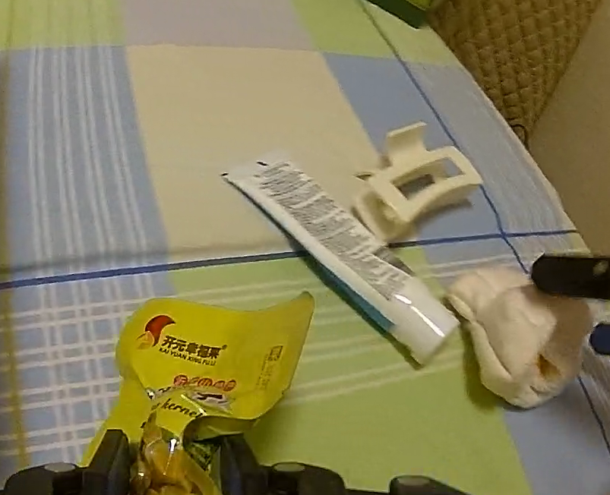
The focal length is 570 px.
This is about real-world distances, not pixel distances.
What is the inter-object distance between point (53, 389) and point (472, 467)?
0.178 meters

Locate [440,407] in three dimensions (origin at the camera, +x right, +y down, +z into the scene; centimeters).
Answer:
(6.3, 6.9, 24.3)

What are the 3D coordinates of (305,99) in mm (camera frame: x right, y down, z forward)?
(3, -90, 340)

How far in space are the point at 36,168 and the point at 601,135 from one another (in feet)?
2.651

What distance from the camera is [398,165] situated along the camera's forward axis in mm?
293

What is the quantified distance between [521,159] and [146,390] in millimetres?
351

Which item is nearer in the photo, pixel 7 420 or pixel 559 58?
pixel 7 420

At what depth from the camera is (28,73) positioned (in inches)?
10.91

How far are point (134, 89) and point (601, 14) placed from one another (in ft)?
2.507

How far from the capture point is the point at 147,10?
1.145 feet

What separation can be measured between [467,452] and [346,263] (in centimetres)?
10.1

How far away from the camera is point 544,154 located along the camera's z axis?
88.0 centimetres

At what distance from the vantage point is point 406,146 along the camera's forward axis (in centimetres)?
30.0

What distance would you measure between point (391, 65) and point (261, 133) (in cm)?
15.1

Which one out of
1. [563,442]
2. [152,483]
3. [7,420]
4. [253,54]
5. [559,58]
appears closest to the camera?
[152,483]

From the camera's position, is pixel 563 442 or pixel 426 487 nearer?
pixel 426 487

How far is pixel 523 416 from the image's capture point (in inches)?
10.15

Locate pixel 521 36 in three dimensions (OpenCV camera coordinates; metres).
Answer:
(0.319, -0.299, 0.729)

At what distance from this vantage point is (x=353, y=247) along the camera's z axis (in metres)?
0.267

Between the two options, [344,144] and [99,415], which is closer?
[99,415]

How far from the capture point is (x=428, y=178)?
1.009ft

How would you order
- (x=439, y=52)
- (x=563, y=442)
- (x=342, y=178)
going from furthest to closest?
(x=439, y=52) > (x=342, y=178) > (x=563, y=442)

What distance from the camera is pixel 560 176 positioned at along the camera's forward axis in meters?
0.855
